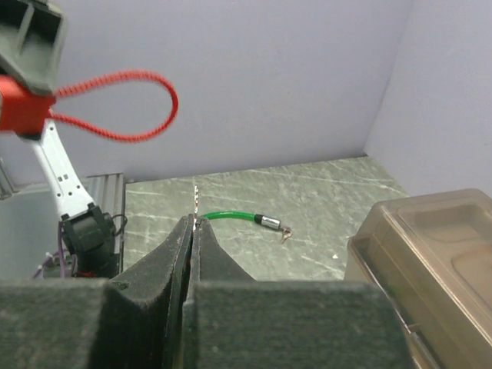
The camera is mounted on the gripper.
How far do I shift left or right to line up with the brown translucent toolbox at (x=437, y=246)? right: 31.1 cm
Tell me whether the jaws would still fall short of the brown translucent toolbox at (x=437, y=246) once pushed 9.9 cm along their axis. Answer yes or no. yes
